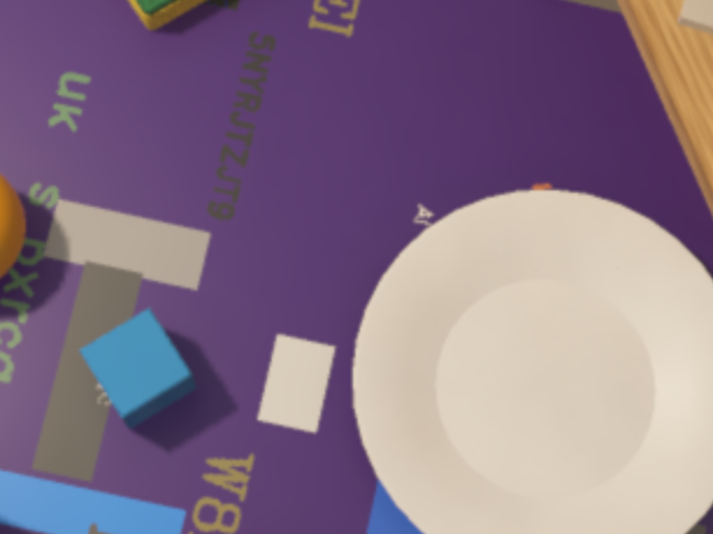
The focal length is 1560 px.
* **point (398,328) camera distance:** 0.754 m.
* **the cube seen at (138,367) camera range:** 0.719 m.
* **point (175,203) distance to camera:** 0.778 m.
* **the cube seen at (138,367) ↔ point (598,344) distance:** 0.225 m.
